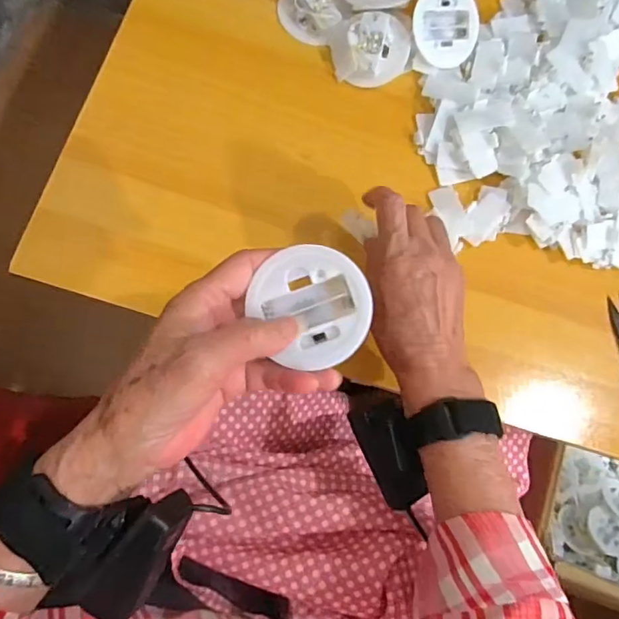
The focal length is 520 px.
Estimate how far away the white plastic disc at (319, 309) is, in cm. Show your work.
Endpoints: (244, 307), (373, 307)
Real size ≈ 7.2 cm
Apparent size = 373 - 244 = 129 px
Depth = focal length * real size / apparent size = 520 * 7.2 / 129 = 29.0 cm
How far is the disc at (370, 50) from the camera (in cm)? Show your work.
Endpoints: (328, 44), (412, 44)
Real size ≈ 7.3 cm
Apparent size = 412 - 328 = 84 px
Depth = focal length * real size / apparent size = 520 * 7.3 / 84 = 45.2 cm
